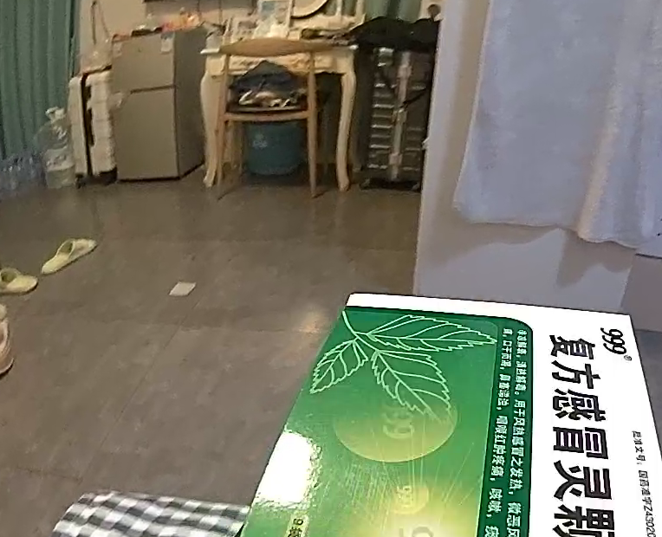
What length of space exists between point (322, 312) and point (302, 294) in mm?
120

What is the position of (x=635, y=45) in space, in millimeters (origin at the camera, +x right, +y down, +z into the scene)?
(667, -568, 1041)

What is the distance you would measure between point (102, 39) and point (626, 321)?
11.495 ft

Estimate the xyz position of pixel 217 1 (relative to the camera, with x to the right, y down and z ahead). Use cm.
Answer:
(-69.2, -149.2, 267.9)

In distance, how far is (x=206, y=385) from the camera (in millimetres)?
1218

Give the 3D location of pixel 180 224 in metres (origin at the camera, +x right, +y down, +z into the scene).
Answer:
(-0.635, -0.199, 2.195)

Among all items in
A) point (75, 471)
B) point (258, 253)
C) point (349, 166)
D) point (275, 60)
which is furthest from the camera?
point (349, 166)

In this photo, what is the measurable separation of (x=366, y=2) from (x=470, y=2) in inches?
62.75

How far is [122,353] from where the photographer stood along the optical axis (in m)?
1.351

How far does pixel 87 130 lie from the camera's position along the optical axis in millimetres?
2759

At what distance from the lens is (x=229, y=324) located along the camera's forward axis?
57.55 inches

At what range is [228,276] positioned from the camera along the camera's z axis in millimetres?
1728

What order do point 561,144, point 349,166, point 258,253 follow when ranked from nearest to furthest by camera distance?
point 561,144, point 258,253, point 349,166

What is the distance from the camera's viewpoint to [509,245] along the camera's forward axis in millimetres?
1348

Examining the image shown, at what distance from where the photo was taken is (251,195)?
248.8cm

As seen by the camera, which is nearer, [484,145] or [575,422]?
[575,422]

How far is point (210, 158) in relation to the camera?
8.604ft

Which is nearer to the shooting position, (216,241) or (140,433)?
(140,433)

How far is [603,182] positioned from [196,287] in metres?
1.220

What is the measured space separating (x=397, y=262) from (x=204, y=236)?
76.8 cm

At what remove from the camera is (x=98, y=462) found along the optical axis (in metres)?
0.999

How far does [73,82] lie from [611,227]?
2761 millimetres

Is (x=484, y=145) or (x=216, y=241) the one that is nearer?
(x=484, y=145)
